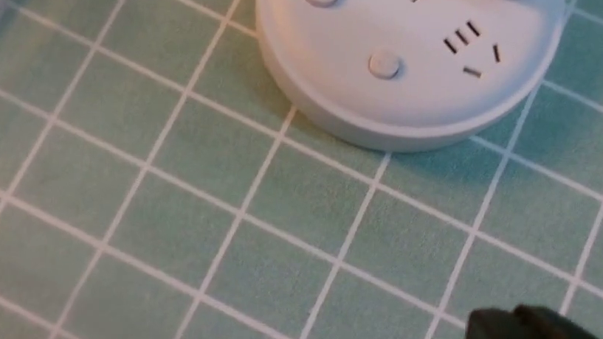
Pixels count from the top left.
viewer distance to the spot at (69, 267): 280mm.
the spot at (376, 236) depth value: 295mm.
straight-line distance the spot at (14, 180) to the spot at (117, 263): 59mm.
